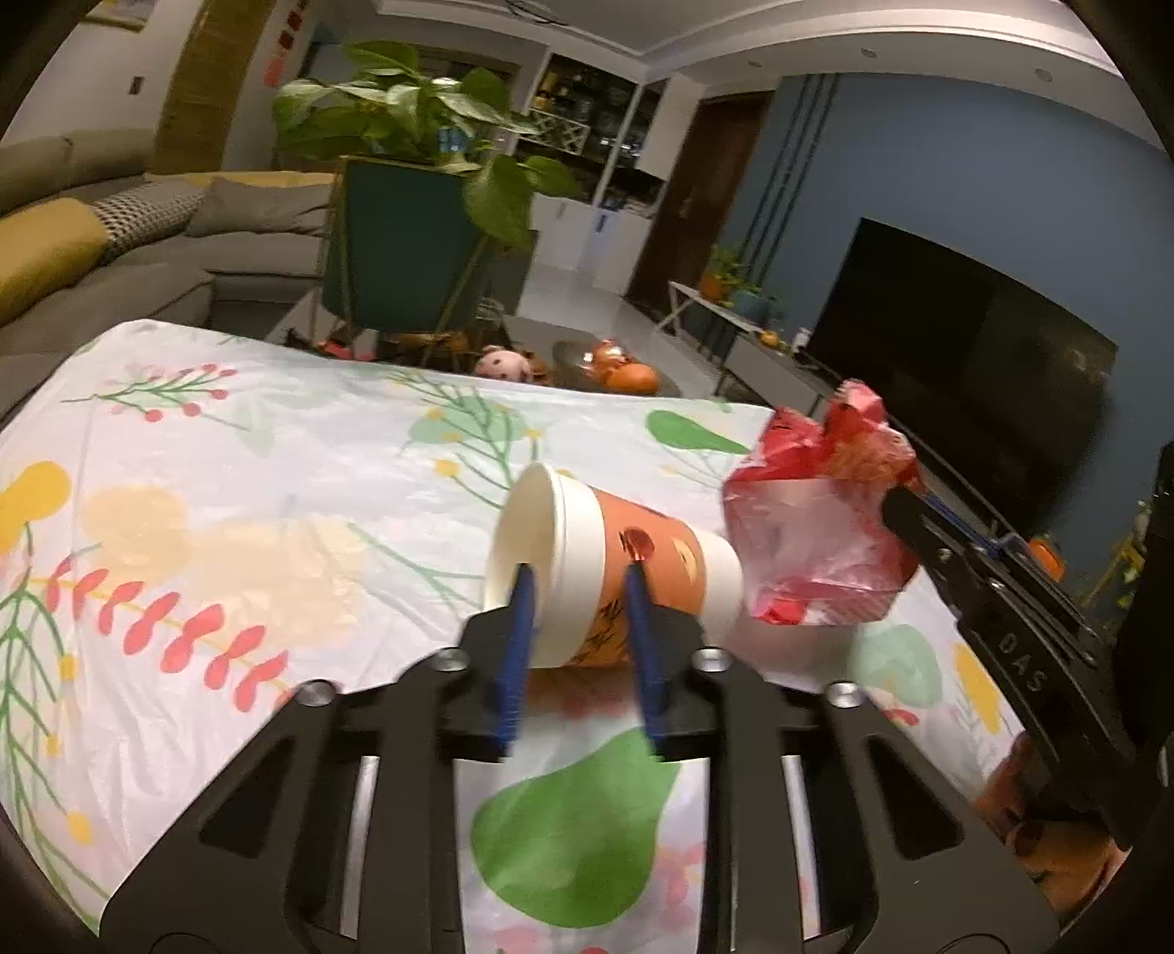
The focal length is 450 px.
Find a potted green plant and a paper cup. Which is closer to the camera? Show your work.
Potted green plant: at (397, 114), depth ≈ 22.2 cm
Paper cup: at (580, 534), depth ≈ 11.3 cm
Compare the depths: 11.3 < 22.2
Closer: paper cup
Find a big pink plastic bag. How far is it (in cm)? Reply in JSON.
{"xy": [821, 561], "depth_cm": 15.2}
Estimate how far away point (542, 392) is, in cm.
33.9
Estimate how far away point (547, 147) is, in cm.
365.3
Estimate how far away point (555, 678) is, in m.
0.146
